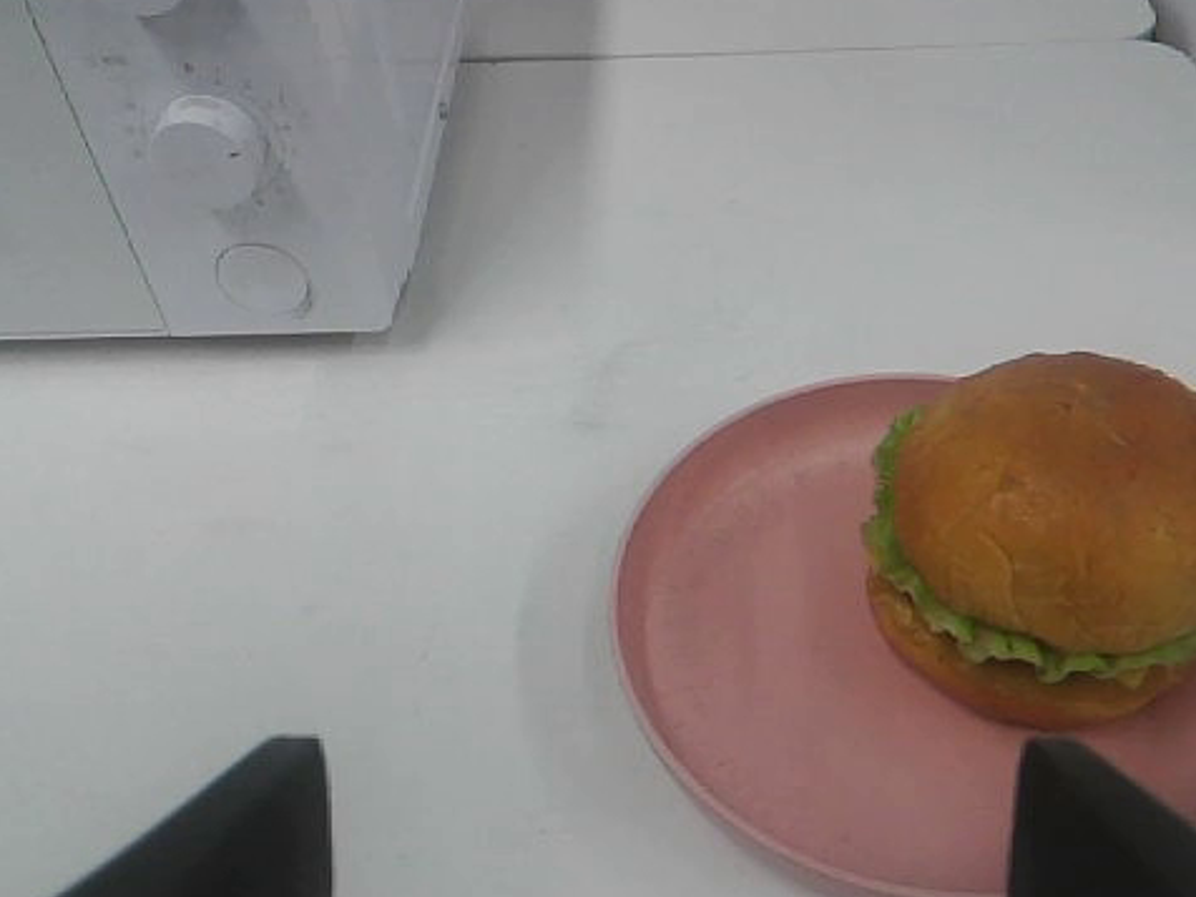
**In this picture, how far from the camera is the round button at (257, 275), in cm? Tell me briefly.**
50.0 centimetres from the camera.

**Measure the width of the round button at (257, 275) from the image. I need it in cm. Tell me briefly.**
About 3.6 centimetres.

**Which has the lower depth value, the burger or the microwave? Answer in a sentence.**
The nearer one is the burger.

